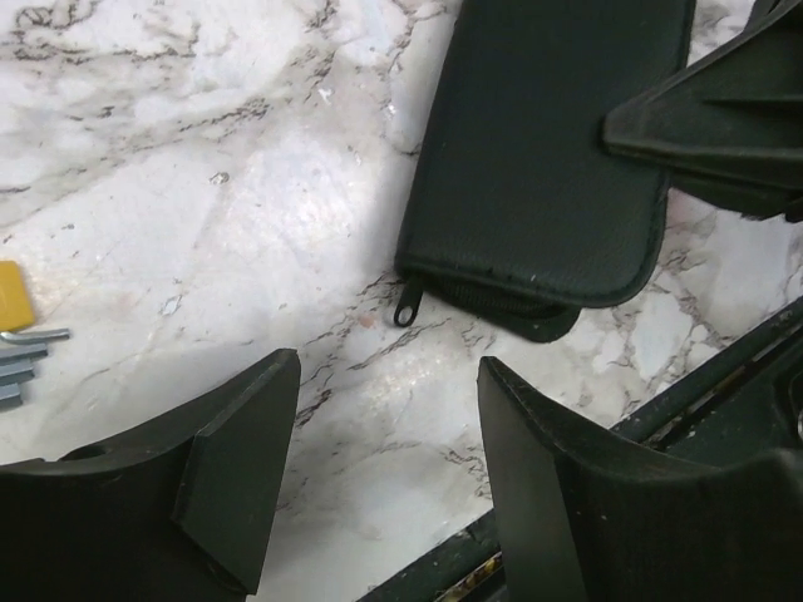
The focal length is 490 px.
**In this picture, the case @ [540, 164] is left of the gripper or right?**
right

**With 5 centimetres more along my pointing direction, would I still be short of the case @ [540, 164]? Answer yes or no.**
yes

